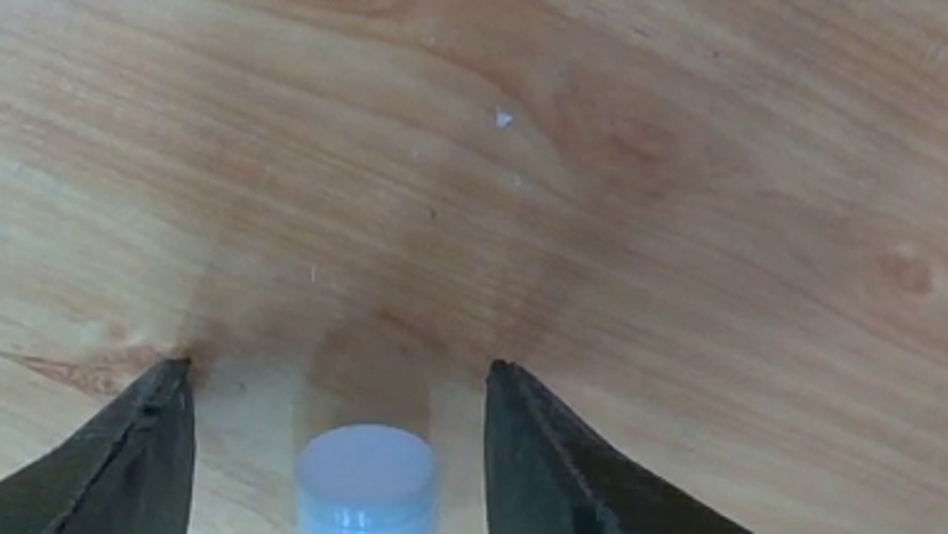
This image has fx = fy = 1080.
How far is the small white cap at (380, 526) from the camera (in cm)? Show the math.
Actual size ≈ 1.9 cm
Endpoints: (300, 526), (435, 526)
Apparent size = 435 - 300 = 135 px
Distance from the camera = focal length × actual size / apparent size = 1080 × 1.9 / 135 = 15.2 cm
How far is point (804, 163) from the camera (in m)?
0.14
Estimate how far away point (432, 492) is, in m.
0.15
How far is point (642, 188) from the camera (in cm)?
14.4
